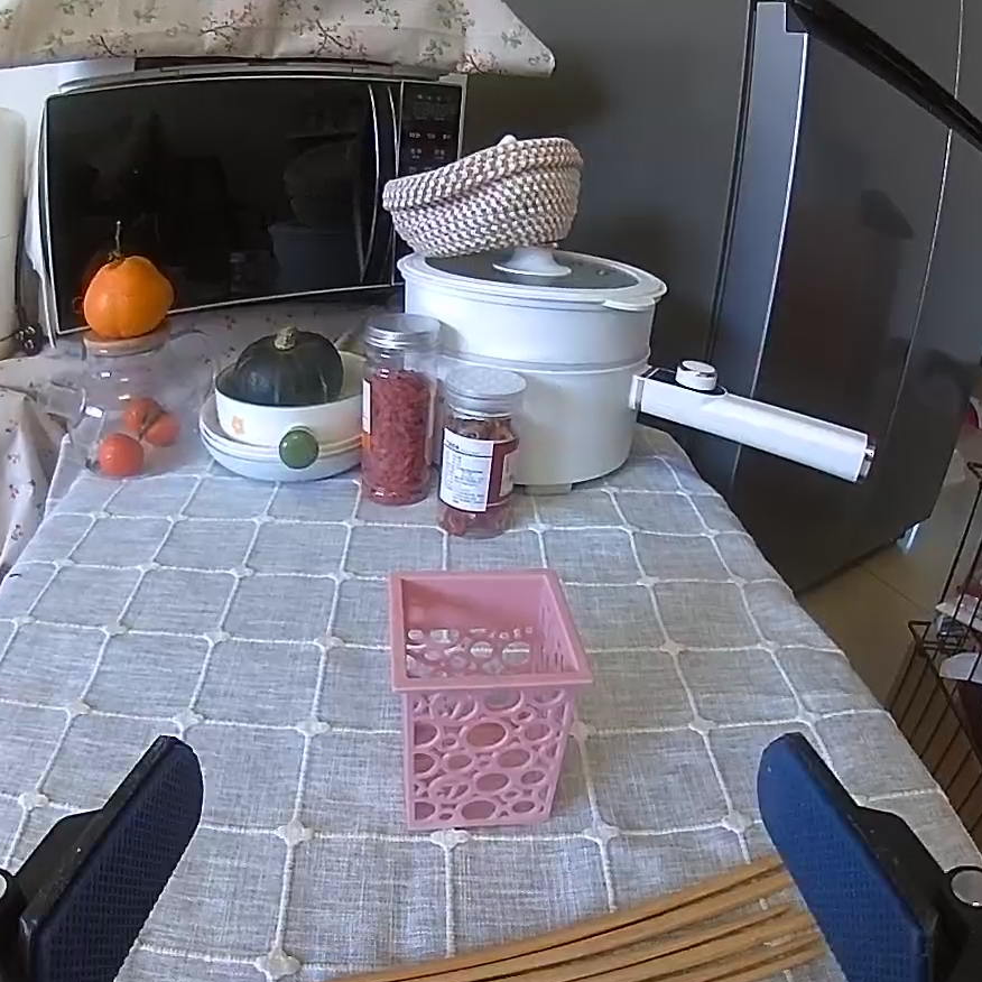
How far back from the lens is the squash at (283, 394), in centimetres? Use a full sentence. The camera sees the squash at (283, 394) at a depth of 56.1 centimetres.
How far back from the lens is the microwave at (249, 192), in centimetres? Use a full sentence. The camera sees the microwave at (249, 192) at a depth of 60.4 centimetres.
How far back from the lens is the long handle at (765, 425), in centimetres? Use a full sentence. The camera sees the long handle at (765, 425) at a depth of 53.0 centimetres.
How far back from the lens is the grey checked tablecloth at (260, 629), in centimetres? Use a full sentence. The camera sees the grey checked tablecloth at (260, 629) at a depth of 42.6 centimetres.
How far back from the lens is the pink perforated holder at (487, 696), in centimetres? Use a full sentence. The camera sees the pink perforated holder at (487, 696) at a depth of 26.9 centimetres.
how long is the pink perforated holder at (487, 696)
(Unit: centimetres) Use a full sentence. The physical length of the pink perforated holder at (487, 696) comes to roughly 12.3 centimetres.
